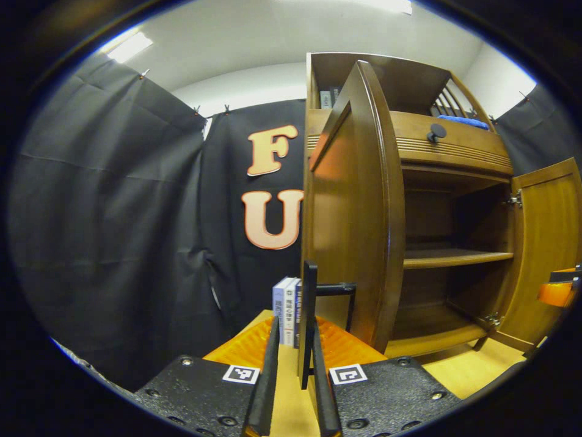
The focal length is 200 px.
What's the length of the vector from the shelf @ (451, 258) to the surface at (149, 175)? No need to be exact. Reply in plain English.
Between the shelf @ (451, 258) and the surface at (149, 175), the distance is 1.11 m.

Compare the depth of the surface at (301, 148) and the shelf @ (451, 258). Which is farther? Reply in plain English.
As for the surface at (301, 148) and the shelf @ (451, 258), the farther away is the surface at (301, 148).

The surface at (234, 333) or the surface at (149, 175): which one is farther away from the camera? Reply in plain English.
Checking the surface at (234, 333) against the surface at (149, 175), the farther from the camera turns out to be the surface at (234, 333).

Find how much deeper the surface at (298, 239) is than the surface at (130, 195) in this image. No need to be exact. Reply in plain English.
The distance from the camera to the surface at (298, 239) minus the distance to the surface at (130, 195) comes out to 0.35 m.

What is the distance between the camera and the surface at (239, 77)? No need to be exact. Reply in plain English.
Measured from the camera, the surface at (239, 77) is 1.20 m away.

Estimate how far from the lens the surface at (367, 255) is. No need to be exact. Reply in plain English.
Seen from the camera, the surface at (367, 255) lies at a depth of 0.14 m.

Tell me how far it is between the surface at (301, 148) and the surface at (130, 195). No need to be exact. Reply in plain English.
Straight-line distance, the surface at (301, 148) to the surface at (130, 195): 0.83 m.

